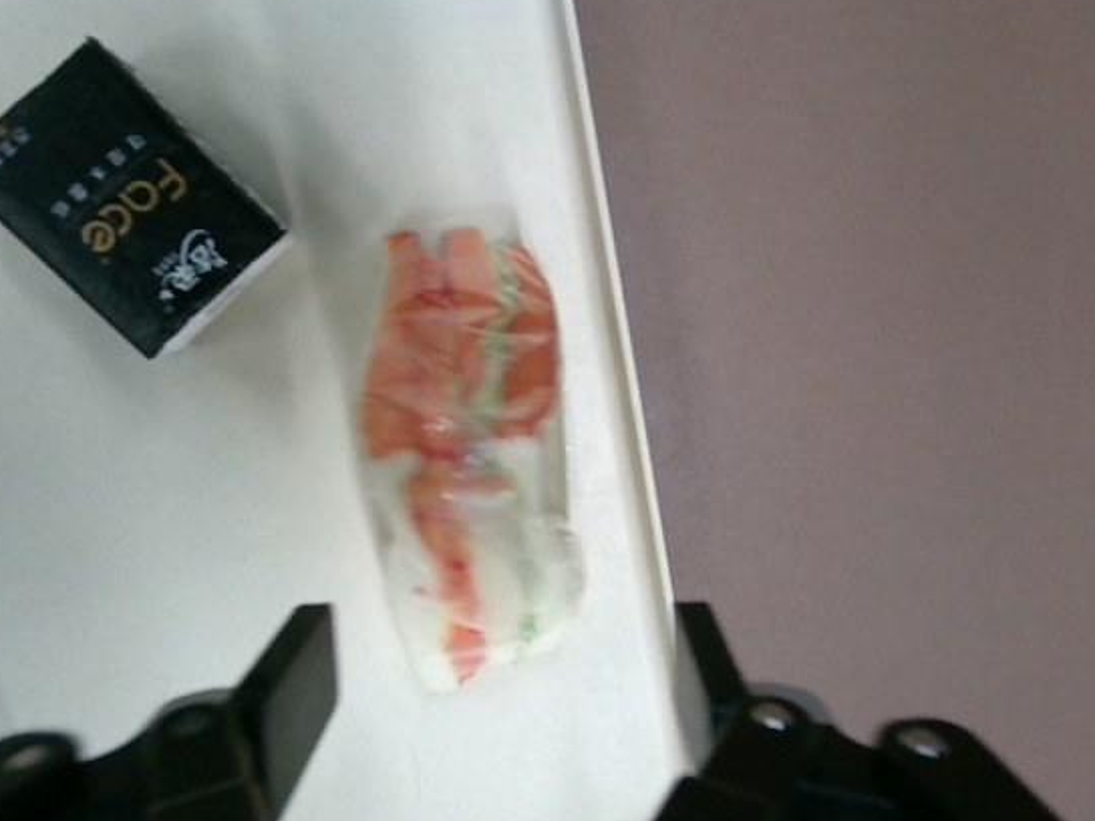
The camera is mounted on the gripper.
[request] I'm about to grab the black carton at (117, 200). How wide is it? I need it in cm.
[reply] About 5.2 centimetres.
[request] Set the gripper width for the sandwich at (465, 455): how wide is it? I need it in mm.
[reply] About 62 millimetres across.
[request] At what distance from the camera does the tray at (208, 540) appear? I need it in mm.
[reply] Roughly 252 millimetres.
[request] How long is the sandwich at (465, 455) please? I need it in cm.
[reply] About 14.3 centimetres.
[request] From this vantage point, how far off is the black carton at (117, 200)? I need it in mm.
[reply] Approximately 210 millimetres.
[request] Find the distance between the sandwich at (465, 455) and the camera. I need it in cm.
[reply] It's 22.8 centimetres away.
